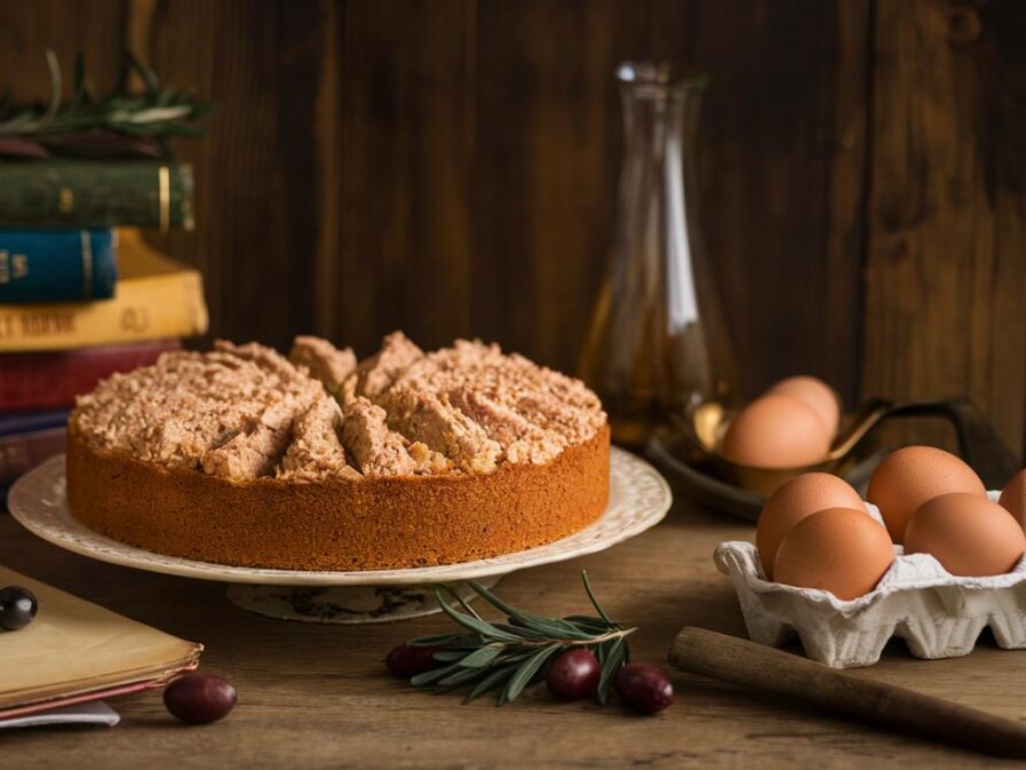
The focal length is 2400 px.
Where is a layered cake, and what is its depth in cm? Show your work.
Position in the image: (340, 455)
Endpoints: (68, 455), (607, 452)
Apparent size = sqrt((607 - 68)^2 + (455 - 452)^2) = 539 px
True size ≈ 22.9 cm
Distance from the camera = focal length * true size / apparent size = 2400 * 22.9 / 539 = 102.0 cm
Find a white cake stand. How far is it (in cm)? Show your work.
Position in the image: (342, 589)
Endpoints: (30, 529), (667, 513)
Apparent size = sqrt((667 - 30)^2 + (529 - 513)^2) = 637 px
True size ≈ 27.6 cm
Distance from the camera = focal length * true size / apparent size = 2400 * 27.6 / 637 = 104.0 cm
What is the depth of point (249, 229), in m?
1.475
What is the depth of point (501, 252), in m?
1.481
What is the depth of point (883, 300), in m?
1.427
